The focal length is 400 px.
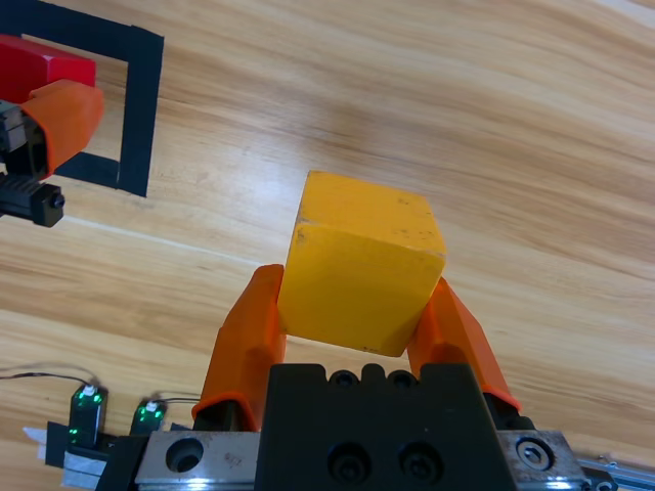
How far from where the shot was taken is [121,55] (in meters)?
0.240

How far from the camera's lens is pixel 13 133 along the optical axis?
14.0cm

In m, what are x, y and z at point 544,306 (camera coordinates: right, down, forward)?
(0.169, 0.041, 0.309)

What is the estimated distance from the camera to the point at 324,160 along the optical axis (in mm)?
265

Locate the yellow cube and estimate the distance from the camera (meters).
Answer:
(363, 277), 0.114 meters

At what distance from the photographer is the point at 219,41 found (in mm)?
237

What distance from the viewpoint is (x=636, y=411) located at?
1.159 ft

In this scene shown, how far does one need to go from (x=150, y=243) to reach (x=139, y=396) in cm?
14.5

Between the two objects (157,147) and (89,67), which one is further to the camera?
(157,147)

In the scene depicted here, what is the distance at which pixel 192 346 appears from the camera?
32.3 centimetres

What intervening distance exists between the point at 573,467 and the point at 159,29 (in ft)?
0.908

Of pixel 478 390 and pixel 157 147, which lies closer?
pixel 478 390

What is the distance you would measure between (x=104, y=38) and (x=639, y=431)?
1.720 ft

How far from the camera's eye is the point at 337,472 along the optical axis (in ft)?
0.216

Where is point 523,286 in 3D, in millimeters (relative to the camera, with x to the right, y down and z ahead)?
(149, 25, 302)

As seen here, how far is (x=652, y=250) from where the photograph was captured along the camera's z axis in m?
0.291

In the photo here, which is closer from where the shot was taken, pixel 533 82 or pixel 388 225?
pixel 388 225

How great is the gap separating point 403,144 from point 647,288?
0.730ft
